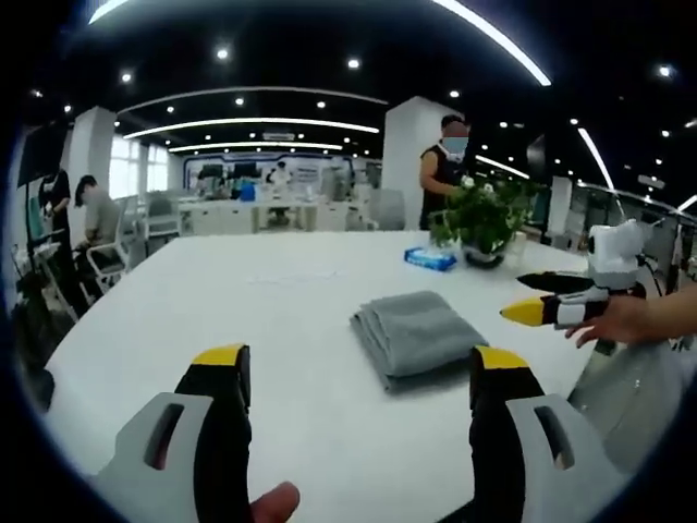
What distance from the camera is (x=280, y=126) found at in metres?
4.786

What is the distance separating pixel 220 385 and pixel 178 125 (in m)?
5.909

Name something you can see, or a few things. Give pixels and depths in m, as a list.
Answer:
- table (218, 316): 0.378 m
- towel (414, 332): 0.315 m

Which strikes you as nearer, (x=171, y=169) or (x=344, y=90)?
(x=344, y=90)

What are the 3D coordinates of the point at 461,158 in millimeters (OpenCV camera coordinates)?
(868, -800, 1678)

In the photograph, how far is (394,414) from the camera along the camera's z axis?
0.718 feet

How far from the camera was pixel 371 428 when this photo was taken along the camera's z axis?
19.9 cm

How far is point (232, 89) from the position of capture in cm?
266.4

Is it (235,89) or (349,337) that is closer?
(349,337)

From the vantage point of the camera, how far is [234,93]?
9.573 feet

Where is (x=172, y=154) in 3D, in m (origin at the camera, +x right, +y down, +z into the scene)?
(-4.953, -2.686, 4.270)

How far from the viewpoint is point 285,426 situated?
0.626 feet

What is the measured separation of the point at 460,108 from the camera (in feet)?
11.272

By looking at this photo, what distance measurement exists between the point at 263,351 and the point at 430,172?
1.689m

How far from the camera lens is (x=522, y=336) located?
1.167ft

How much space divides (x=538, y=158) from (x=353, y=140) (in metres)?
4.828

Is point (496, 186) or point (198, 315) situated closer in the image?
point (198, 315)

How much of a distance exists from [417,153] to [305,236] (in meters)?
2.915
